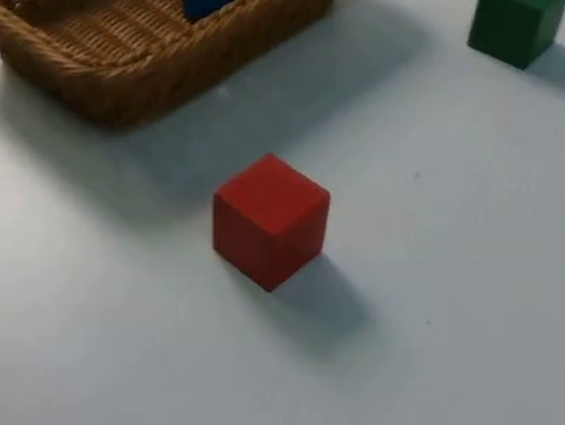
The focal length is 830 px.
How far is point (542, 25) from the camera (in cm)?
60.2
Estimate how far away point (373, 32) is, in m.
0.659
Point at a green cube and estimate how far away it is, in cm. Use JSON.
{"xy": [522, 11], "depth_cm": 59.8}
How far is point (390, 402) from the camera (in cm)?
45.0
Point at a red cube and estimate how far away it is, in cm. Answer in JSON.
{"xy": [269, 220], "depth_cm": 46.4}
